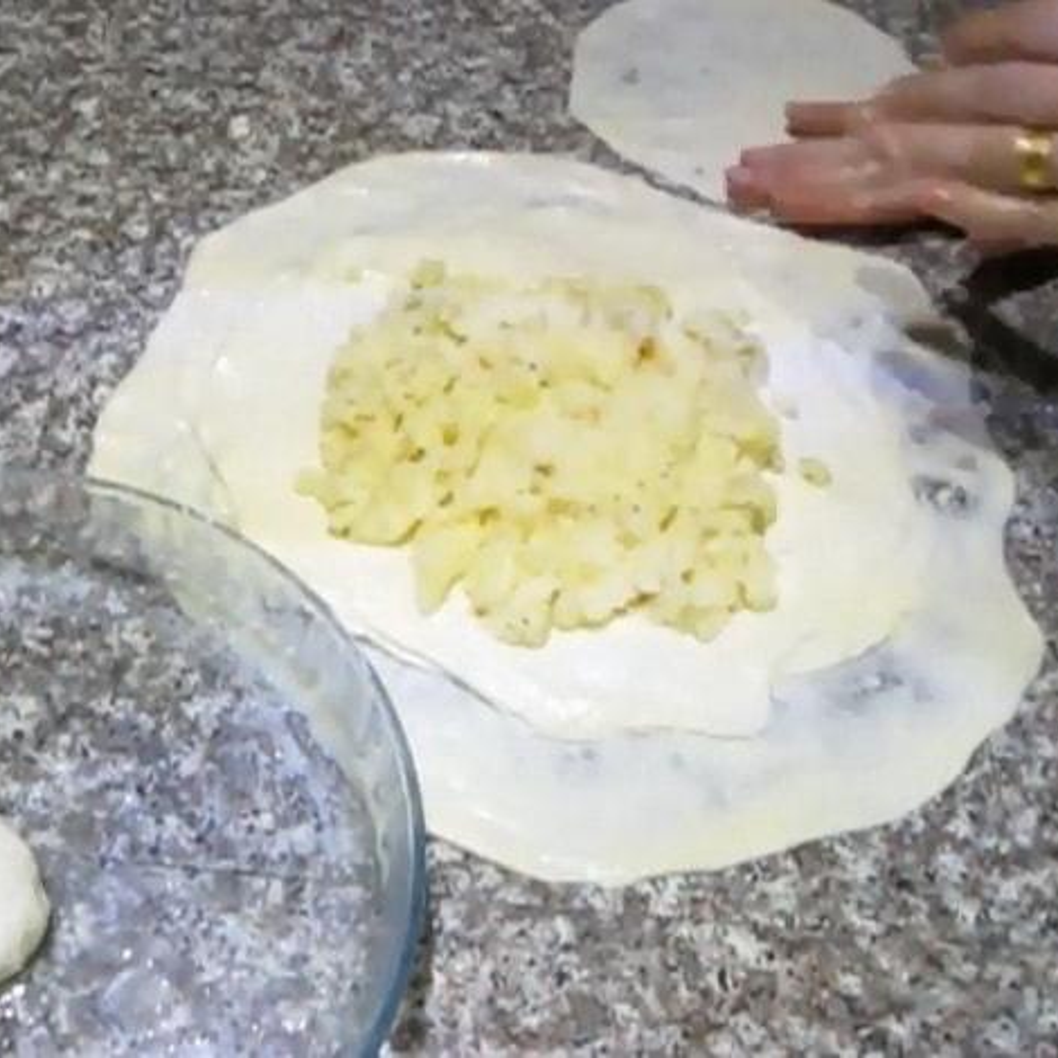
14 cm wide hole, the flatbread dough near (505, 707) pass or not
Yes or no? No.
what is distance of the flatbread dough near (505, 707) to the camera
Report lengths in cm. It's 92.4 cm away.
